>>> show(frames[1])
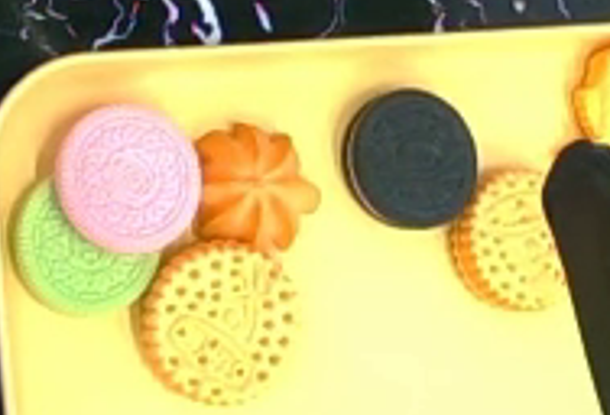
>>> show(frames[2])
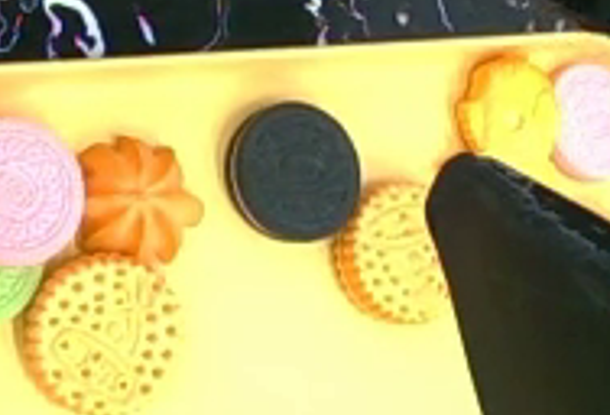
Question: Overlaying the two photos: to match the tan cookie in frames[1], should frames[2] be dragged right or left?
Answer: right

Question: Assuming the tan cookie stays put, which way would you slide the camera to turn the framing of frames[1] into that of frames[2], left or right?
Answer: right

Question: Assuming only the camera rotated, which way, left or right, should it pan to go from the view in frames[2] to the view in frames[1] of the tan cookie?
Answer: left

